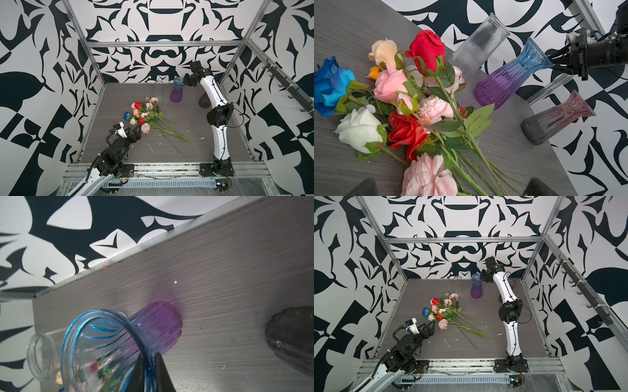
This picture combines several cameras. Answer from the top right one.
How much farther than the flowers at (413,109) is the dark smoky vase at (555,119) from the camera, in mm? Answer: 391 mm
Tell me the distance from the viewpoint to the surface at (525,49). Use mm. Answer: 472 mm
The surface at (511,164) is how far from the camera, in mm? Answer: 459 mm
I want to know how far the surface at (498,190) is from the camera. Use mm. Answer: 360 mm
